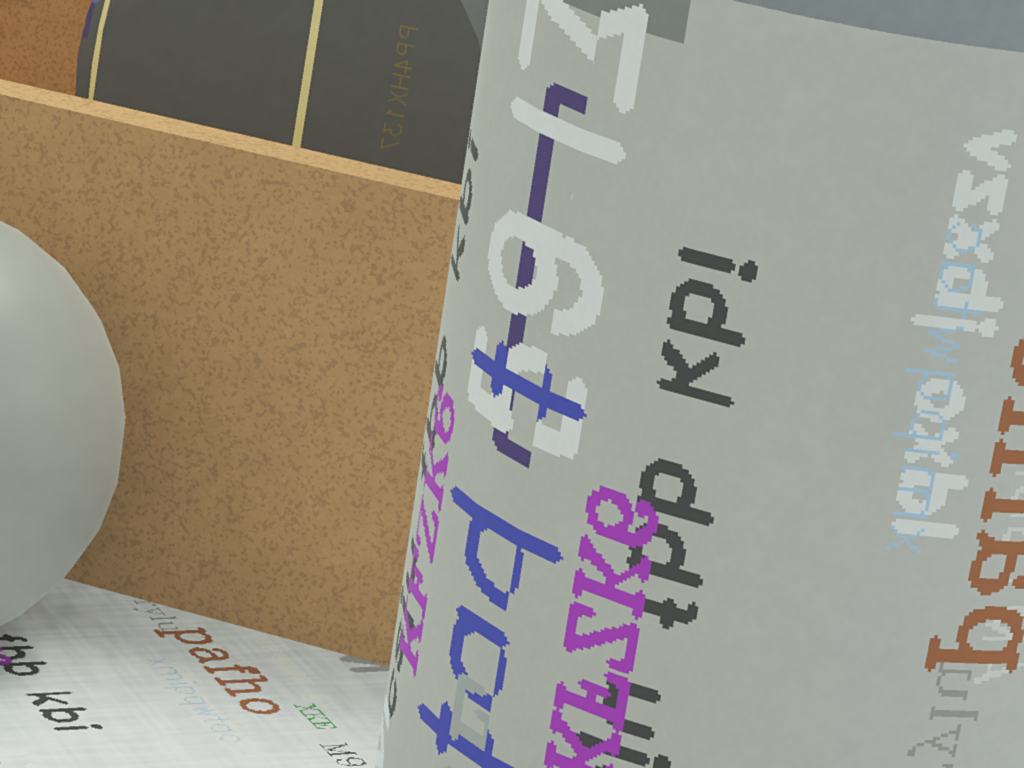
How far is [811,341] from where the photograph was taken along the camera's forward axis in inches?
11.94

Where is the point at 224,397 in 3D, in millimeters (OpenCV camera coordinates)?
(-44, 2, 548)

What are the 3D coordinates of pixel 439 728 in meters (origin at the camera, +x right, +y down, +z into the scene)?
(-0.007, 0.032, 0.333)

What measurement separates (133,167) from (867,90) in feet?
0.861

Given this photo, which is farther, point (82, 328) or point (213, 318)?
point (213, 318)

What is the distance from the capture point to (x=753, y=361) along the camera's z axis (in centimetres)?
30.5

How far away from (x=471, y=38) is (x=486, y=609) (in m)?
0.255

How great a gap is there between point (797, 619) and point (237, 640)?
0.250 meters

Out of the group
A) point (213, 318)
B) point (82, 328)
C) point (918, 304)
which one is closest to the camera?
point (918, 304)

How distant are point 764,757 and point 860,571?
1.9 centimetres

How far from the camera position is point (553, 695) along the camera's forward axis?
321 millimetres

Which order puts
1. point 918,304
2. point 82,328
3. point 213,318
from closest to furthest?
point 918,304
point 82,328
point 213,318

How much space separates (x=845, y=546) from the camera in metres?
0.308

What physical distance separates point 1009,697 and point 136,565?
10.43 inches

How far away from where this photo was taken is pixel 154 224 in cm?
54.5

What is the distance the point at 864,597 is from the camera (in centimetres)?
30.9

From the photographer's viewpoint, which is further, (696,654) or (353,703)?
(353,703)

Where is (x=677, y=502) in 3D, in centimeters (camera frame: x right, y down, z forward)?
(1.4, 1.0, 31.0)

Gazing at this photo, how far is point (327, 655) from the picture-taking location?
0.550 m

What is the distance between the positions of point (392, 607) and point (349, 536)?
13 mm

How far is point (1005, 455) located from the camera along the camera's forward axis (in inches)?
12.09

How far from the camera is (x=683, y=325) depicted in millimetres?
307

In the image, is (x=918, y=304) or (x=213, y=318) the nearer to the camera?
(x=918, y=304)
